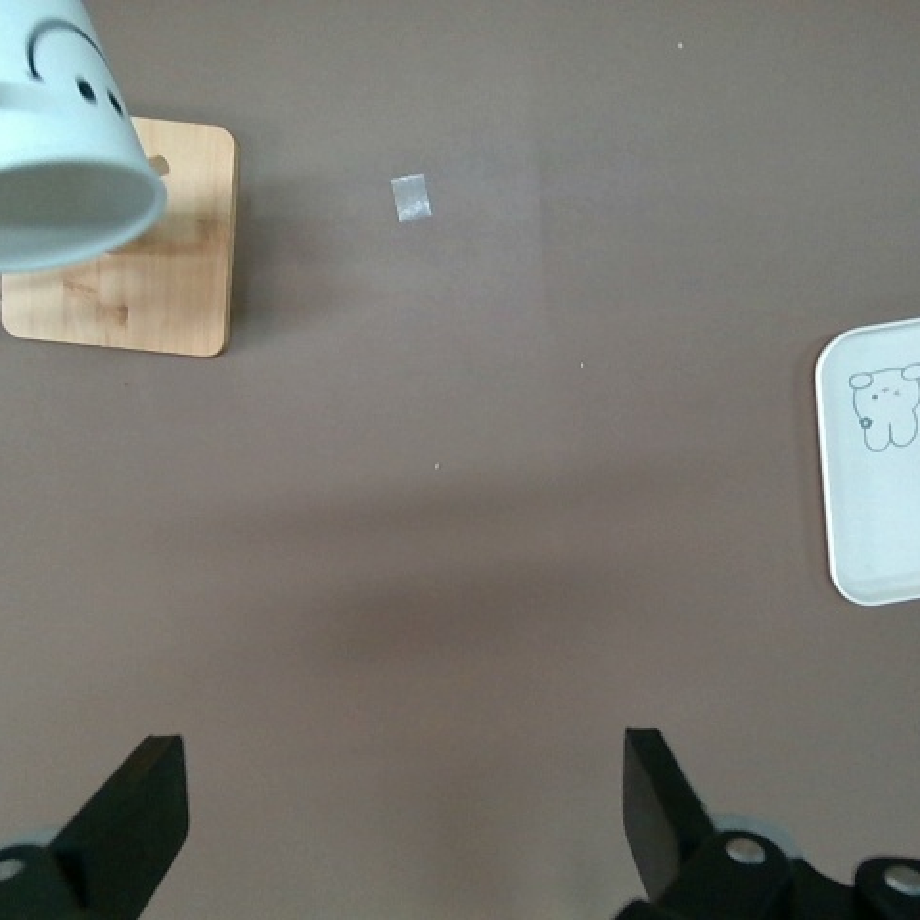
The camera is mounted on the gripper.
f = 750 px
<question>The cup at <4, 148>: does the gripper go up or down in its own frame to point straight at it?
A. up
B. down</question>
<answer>A.</answer>
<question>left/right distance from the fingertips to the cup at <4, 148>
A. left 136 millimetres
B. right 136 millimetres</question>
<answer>A.</answer>
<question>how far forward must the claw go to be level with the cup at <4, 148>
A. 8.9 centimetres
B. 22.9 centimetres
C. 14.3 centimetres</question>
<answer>A.</answer>
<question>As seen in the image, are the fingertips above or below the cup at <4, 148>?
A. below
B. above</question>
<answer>A.</answer>
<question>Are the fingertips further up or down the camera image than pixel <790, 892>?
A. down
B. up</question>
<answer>B.</answer>
